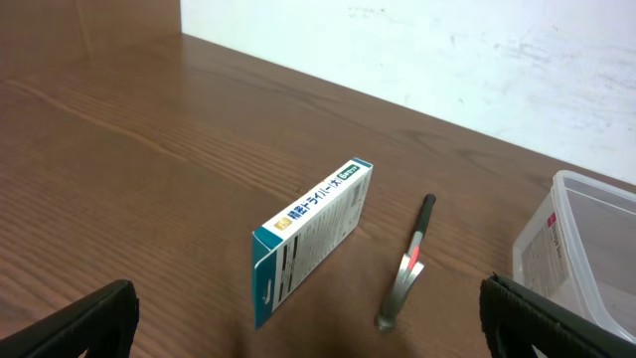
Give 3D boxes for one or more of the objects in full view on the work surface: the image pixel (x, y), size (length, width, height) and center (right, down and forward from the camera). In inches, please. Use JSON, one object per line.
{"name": "white screwdriver set box", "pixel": [289, 246], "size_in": [5.4, 1.1, 3.1], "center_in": [-0.2, 1.9, 10.4]}

